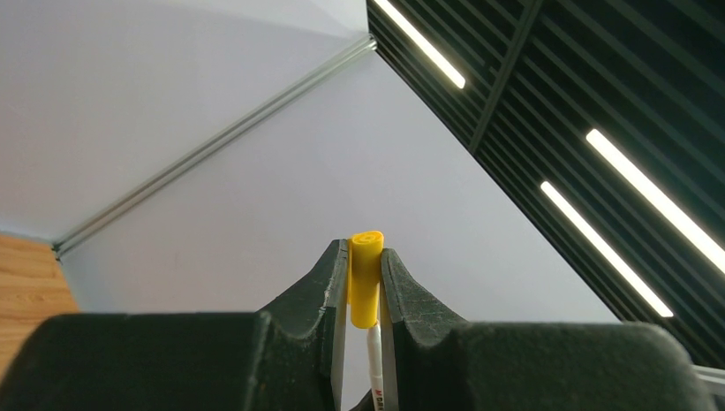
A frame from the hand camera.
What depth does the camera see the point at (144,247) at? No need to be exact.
36 in.
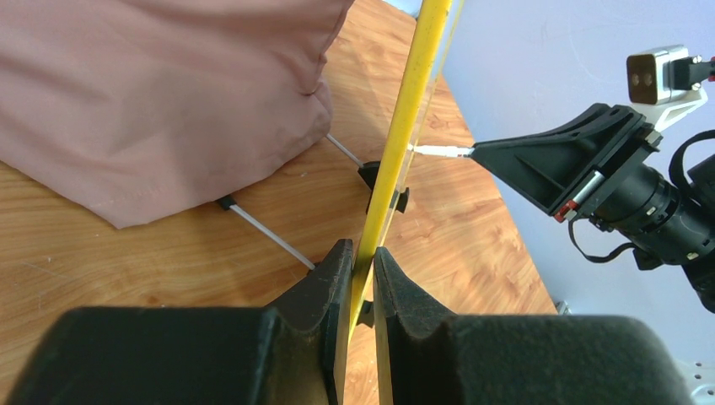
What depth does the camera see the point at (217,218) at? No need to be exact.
11 in.
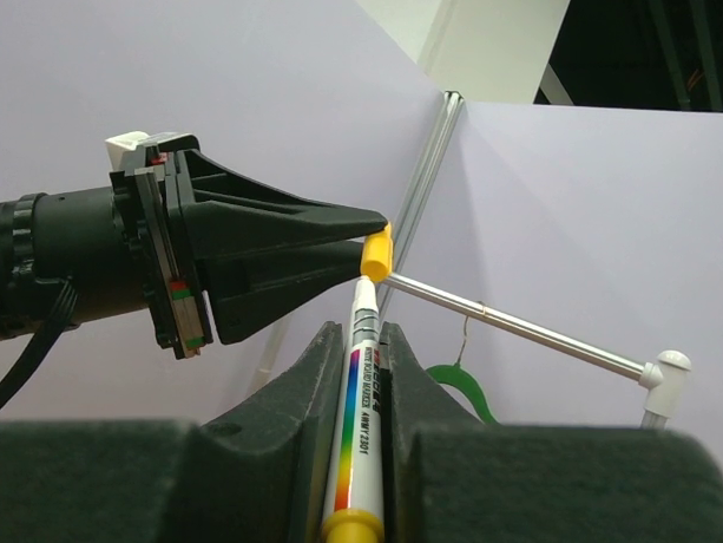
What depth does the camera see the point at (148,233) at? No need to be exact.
7 in.
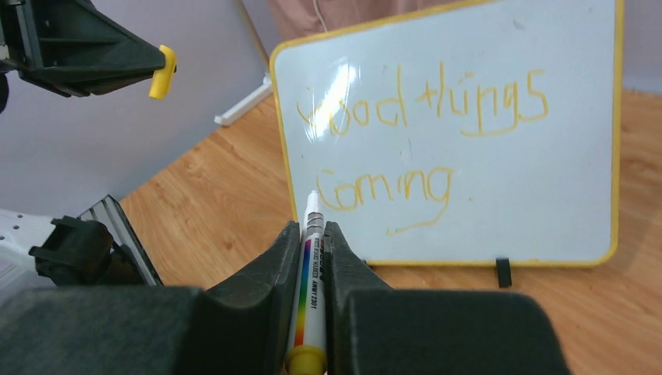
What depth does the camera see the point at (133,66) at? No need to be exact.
10 in.
